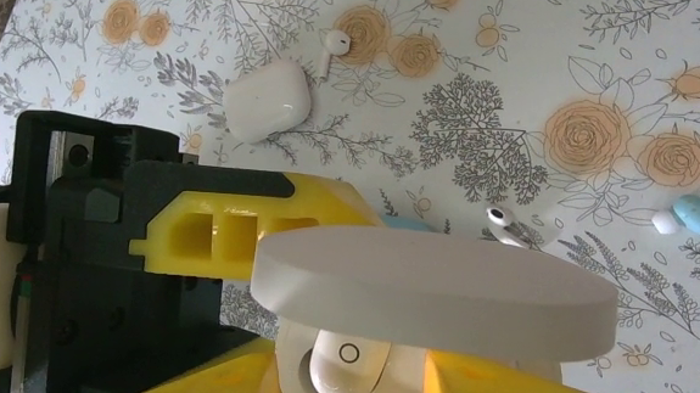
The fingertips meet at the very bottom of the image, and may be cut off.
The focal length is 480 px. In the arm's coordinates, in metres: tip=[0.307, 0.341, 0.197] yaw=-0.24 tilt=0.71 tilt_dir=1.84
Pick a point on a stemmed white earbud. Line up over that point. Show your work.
Stemmed white earbud: at (337, 40)
Spot straight below the gripper: (358, 370)
Offset right in the image ~ -0.074 m
Offset up in the image ~ 0.165 m
Image right, in the arm's axes = (cos(yaw), sin(yaw)) = (cos(-0.24), sin(-0.24)) = (0.971, -0.238)
Image up, in the arm's axes = (-sin(yaw), cos(yaw)) = (0.238, 0.971)
Move = offset right * image right + offset up * image up = -0.074 * (0.971, -0.238) + 0.165 * (0.238, 0.971) = (-0.033, 0.178) m
New position = tip + move = (0.307, 0.341) + (-0.033, 0.178) = (0.274, 0.519) m
Length of the move = sqrt((-0.033)**2 + 0.178**2) = 0.181 m
Lined up before moving (within 0.02 m)? 0.181 >= 0.02, so no
